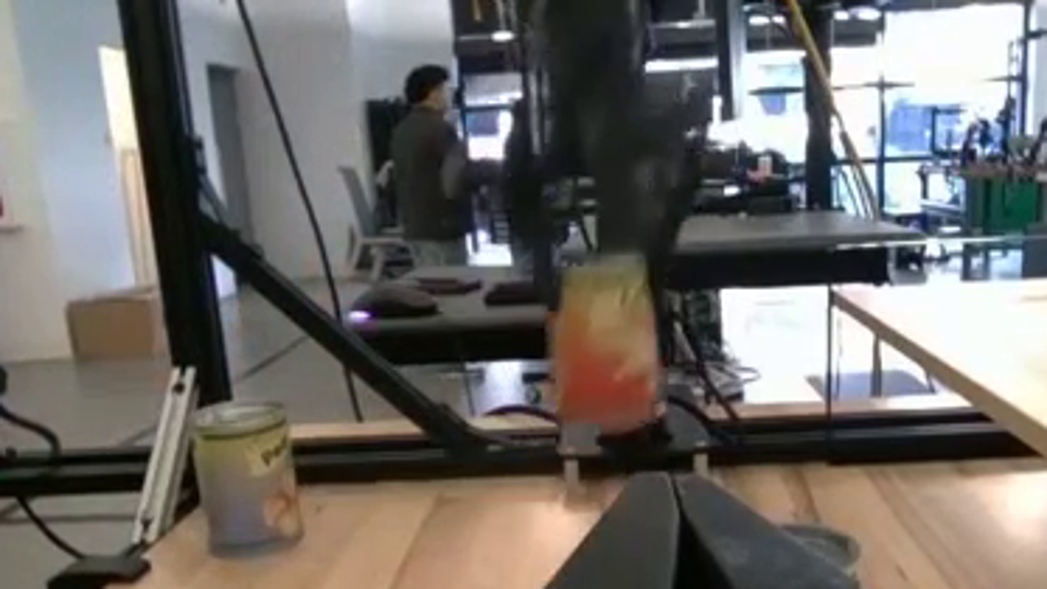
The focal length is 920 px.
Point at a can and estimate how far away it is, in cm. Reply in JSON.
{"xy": [242, 427], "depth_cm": 62.2}
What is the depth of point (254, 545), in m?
0.64
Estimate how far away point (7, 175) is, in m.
4.58
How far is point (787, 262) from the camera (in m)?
1.14
